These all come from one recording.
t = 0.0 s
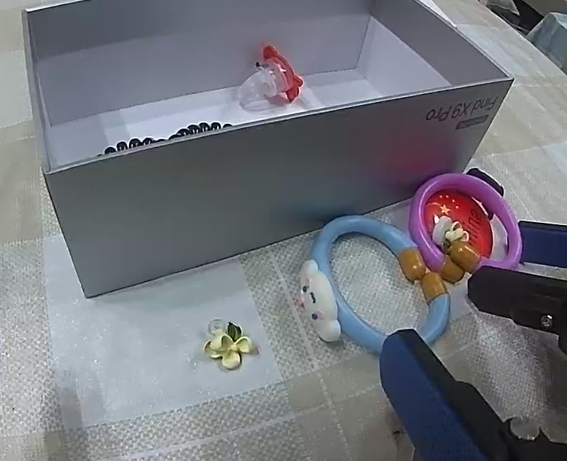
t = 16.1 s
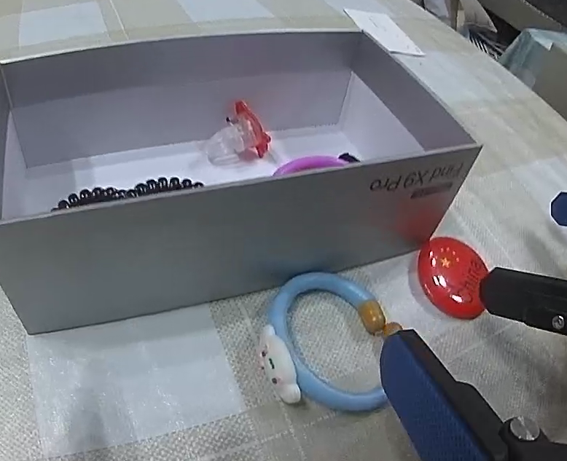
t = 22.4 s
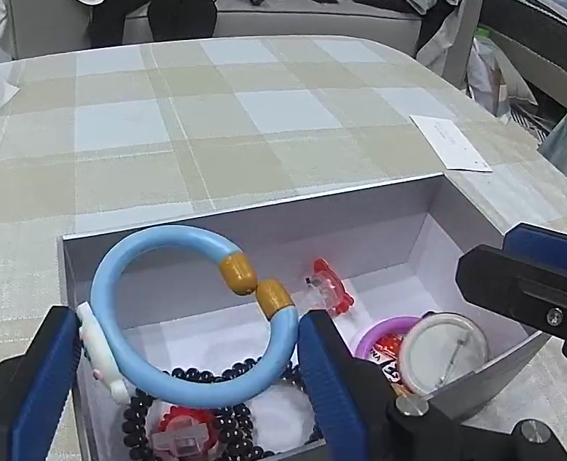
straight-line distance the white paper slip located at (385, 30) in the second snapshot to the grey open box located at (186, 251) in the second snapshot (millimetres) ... 337
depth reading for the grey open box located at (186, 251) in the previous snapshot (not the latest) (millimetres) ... 142
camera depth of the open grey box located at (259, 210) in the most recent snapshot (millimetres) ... 184
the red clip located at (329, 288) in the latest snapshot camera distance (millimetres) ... 209
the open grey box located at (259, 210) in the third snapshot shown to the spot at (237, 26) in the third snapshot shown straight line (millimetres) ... 903
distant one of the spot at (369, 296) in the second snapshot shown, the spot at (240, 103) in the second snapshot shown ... spot at (240, 103) in the second snapshot shown
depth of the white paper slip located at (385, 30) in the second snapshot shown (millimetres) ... 386
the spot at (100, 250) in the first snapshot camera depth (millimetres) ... 124
